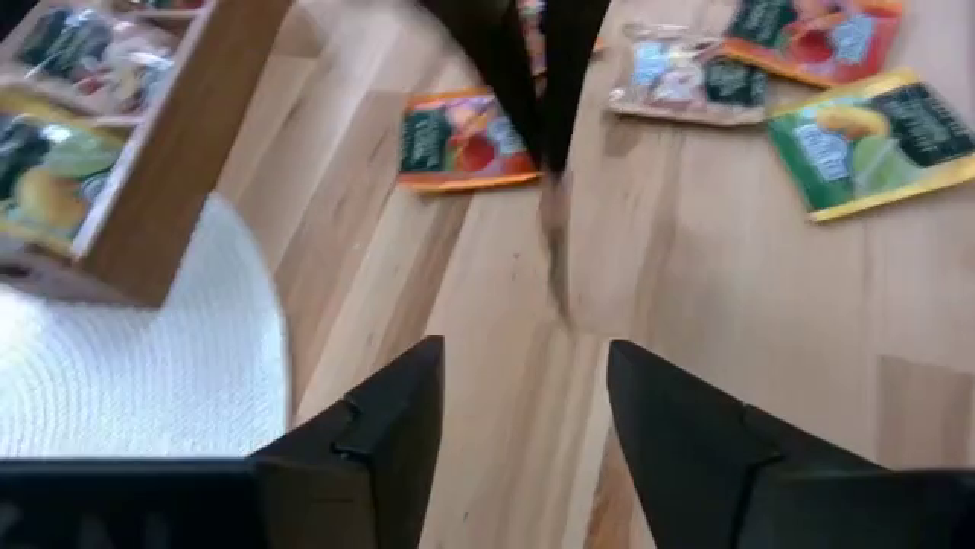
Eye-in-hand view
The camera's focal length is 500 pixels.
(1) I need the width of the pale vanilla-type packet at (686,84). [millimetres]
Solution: 72 millimetres
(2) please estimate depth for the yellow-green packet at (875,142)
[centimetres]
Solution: 22.1 centimetres
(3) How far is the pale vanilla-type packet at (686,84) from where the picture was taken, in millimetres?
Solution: 251 millimetres
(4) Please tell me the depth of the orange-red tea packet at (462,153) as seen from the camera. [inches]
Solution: 10.1 inches
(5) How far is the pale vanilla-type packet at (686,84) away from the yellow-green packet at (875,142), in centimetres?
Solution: 8.8 centimetres
